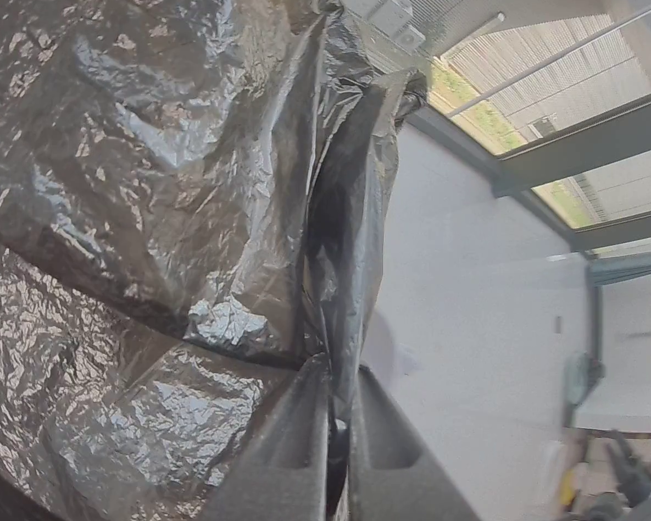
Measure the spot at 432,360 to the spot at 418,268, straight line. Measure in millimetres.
287mm
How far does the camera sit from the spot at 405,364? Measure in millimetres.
771mm
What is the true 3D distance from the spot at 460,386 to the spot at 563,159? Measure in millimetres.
986mm
